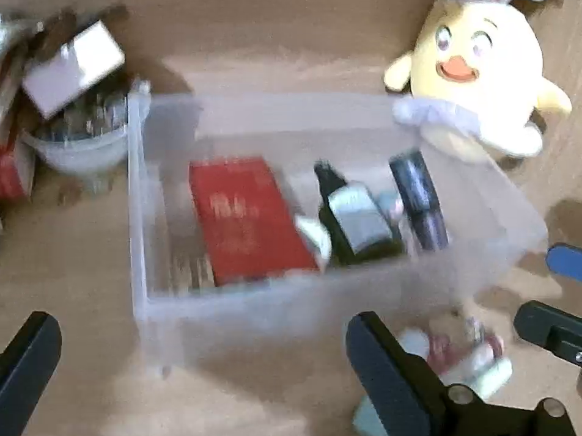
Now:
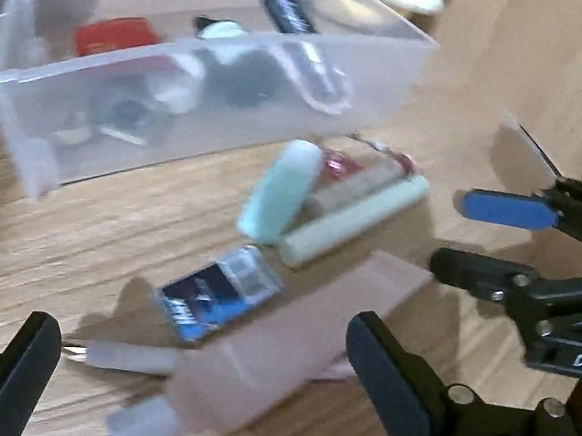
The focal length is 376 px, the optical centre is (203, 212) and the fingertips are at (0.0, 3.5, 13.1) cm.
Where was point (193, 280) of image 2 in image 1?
out of view
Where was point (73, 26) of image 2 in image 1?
[188, 161]
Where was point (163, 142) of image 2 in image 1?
[285, 326]
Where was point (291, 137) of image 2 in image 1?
[401, 324]
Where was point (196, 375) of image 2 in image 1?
out of view
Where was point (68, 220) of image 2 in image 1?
[193, 403]
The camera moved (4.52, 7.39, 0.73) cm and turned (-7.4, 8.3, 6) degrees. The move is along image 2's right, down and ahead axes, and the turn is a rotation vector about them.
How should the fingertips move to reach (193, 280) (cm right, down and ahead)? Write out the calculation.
Same point in image 1: out of view, so can't triangulate
Depth by eye ≈ 15.8 cm
Right of the camera = (x - centre x) × depth / focal length = (193 - 203) × 15.8 / 376 = -0.4 cm
Down from the camera = (y - centre y) × depth / focal length = (280 - 212) × 15.8 / 376 = 2.9 cm
From the fingertips = (right, down, depth) - fingertips = (-0.4, 2.9, 15.8) - (0.0, 3.5, 13.1) = (-0.4, -0.6, 2.7) cm
Between the fingers? no
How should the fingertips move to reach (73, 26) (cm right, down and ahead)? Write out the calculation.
Same point in image 1: (188, 161)
Lens distortion: too large to triangulate
Depth by eye ≈ 26.1 cm
Right of the camera ≈ -10.4 cm
Down from the camera ≈ -14.8 cm
From the fingertips = (right, down, depth) - fingertips = (-10.4, -14.8, 26.1) - (0.0, 3.5, 13.1) = (-10.4, -18.3, 13.0) cm
Between the fingers? no
